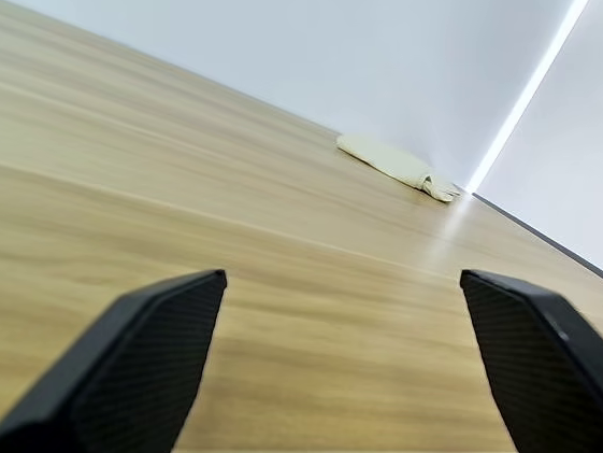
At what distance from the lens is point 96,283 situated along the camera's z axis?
0.415ft

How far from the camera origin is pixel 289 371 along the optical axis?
0.12 metres

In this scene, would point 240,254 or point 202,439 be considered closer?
point 202,439

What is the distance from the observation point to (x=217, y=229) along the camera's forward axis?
0.19 meters

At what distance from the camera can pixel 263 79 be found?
59.8cm

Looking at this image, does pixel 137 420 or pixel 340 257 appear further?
pixel 340 257

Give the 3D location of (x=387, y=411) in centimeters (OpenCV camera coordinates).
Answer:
(3.3, 7.1, 12.0)

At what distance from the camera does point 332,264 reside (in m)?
0.20

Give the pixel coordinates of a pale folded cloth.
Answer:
(393, 164)

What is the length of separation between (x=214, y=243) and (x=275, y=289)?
43 mm

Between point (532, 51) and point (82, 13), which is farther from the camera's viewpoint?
point (532, 51)

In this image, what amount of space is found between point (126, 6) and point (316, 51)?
29.9cm

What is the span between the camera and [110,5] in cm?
51.3

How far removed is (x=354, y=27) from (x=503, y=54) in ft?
1.08

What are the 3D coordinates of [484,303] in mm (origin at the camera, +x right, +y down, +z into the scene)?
(48, 20, 84)

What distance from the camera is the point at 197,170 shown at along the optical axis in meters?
0.25

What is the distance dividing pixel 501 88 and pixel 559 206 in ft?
0.91

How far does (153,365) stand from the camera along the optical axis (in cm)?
6.2
